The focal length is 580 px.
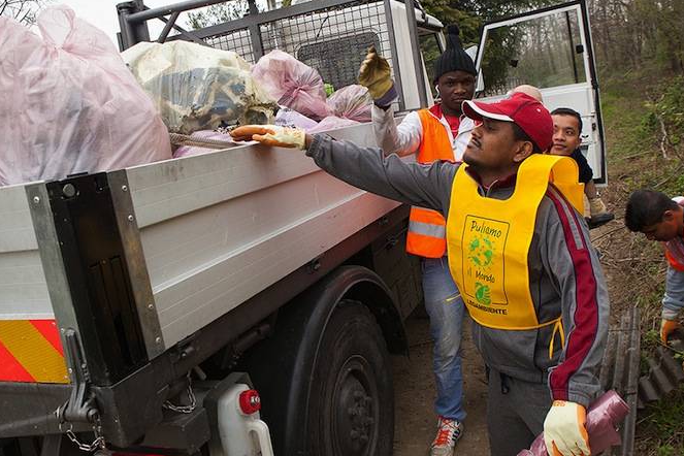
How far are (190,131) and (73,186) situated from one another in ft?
3.25

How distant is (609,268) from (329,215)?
10.9ft

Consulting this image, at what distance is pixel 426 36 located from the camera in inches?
195

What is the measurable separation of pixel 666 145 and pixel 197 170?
6871mm

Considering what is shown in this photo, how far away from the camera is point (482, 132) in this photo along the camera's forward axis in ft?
6.14

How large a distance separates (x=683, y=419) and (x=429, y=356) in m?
1.70

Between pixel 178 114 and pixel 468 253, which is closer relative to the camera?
pixel 468 253

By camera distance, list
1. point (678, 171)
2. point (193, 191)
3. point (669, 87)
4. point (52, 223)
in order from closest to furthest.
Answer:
point (52, 223)
point (193, 191)
point (678, 171)
point (669, 87)

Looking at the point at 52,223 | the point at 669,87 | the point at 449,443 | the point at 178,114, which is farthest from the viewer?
the point at 669,87

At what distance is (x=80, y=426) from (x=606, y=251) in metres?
4.82

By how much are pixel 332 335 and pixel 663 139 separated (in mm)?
6227

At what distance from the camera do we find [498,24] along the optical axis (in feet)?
21.7

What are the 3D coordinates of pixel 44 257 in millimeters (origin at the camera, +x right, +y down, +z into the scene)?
(-679, 67, 1342)

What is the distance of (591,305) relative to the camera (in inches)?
64.8

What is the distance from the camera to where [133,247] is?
141 centimetres

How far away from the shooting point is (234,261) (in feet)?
5.80

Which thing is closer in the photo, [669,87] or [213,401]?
[213,401]

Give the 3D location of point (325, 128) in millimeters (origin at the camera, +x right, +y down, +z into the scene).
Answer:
(-76, -461, 2702)

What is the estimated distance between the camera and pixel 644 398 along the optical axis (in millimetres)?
2726

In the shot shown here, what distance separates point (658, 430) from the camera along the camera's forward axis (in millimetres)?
2704

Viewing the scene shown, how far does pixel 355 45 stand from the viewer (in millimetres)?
3982

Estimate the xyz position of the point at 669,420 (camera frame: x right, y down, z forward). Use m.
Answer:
(1.52, 0.89, 2.72)
